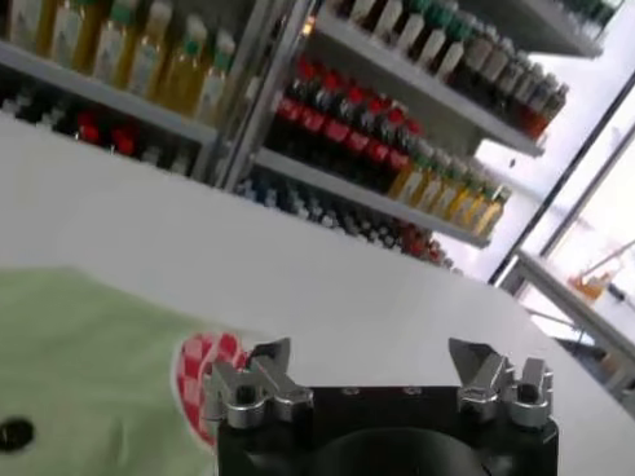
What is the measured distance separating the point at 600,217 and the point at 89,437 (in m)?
2.834

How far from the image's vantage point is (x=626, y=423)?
1.848 ft

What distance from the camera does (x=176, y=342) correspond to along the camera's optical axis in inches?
12.00

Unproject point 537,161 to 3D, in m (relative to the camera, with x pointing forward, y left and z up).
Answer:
(2.023, -1.081, 0.377)

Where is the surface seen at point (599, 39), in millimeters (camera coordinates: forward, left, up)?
(1351, -935, 658)

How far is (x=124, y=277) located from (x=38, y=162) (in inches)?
6.80

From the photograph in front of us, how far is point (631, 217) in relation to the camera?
96.90 inches

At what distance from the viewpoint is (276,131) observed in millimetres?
1119

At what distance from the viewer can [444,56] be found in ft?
3.846

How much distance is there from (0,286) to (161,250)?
0.425 ft

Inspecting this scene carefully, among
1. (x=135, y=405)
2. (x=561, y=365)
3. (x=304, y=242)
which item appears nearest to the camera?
(x=135, y=405)

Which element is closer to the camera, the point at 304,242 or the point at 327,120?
the point at 304,242

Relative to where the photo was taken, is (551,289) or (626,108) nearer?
(551,289)

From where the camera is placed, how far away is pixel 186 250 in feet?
1.352

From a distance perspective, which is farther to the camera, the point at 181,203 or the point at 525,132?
the point at 525,132

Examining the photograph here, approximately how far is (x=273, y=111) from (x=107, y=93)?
1.156 feet

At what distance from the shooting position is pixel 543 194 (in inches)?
85.20

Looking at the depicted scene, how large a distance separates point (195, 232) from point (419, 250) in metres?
1.113

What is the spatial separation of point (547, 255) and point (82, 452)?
268.1 cm

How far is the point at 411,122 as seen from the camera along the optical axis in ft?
4.108

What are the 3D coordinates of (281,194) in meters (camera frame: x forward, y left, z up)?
(1.340, 0.109, 0.134)

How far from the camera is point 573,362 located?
0.668 metres

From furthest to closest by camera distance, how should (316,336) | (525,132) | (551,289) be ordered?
(525,132), (551,289), (316,336)
